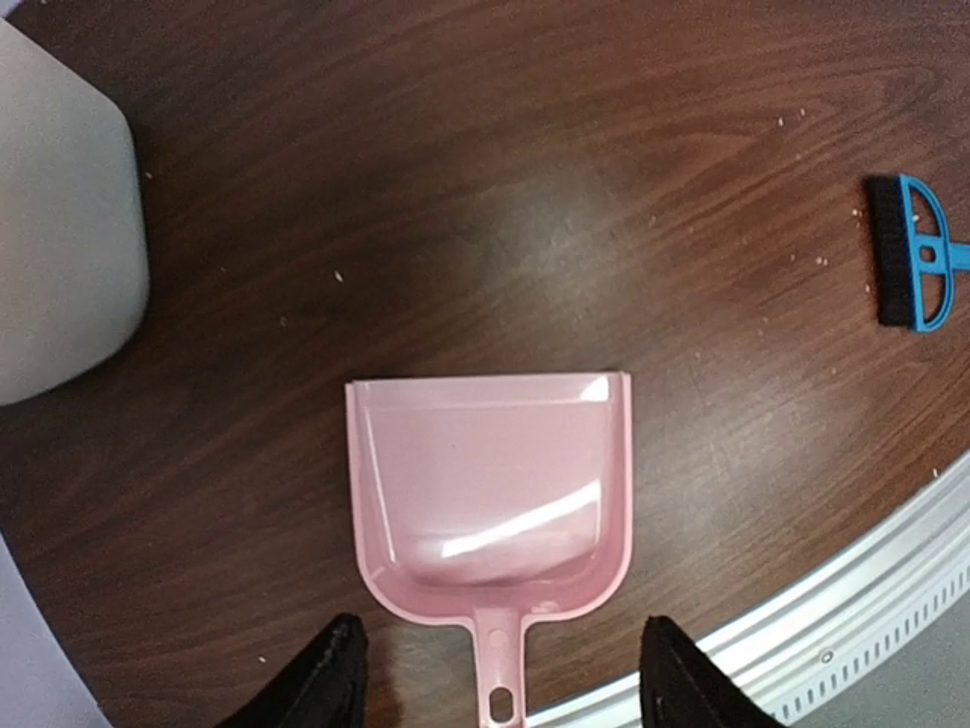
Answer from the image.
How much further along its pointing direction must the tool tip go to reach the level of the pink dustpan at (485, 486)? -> I'd say 6 in.
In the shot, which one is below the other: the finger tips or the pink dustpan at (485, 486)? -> The finger tips appear below the pink dustpan at (485, 486) in the shot.
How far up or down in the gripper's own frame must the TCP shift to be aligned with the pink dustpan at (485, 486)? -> Move the gripper 3 in down.
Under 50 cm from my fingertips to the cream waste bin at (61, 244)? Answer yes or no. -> yes
